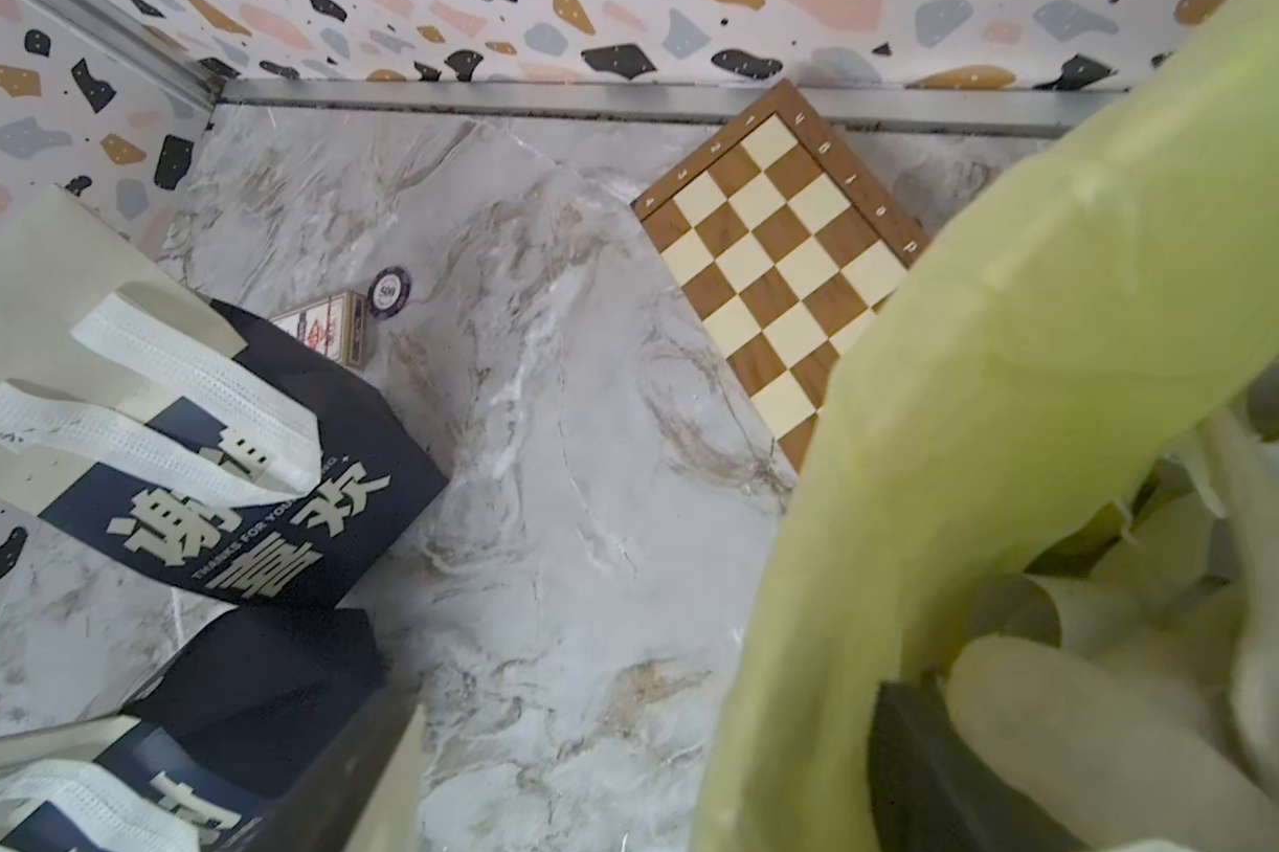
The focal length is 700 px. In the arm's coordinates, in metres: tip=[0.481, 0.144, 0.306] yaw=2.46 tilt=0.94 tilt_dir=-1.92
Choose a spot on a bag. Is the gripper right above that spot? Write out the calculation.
Bag: pixel (106, 399)
Where the gripper would land: (892, 673)
Error right in the image ≈ -0.309 m
Error up in the image ≈ 0.103 m
Image right, in the arm's axes = (cos(yaw), sin(yaw)) = (cos(2.46), sin(2.46)) = (-0.777, 0.630)
Image up, in the arm's axes = (-sin(yaw), cos(yaw)) = (-0.630, -0.777)
Move = error right · image right + error up · image up = -0.309 · (-0.777, 0.630) + 0.103 · (-0.630, -0.777) = (0.175, -0.275) m
New position = tip + move = (0.481, 0.144) + (0.175, -0.275) = (0.656, -0.131) m
Length of the move = √(0.175² + (-0.275)²) = 0.326 m
Lined up (within 0.02 m)? 0.326 ≥ 0.02, so no
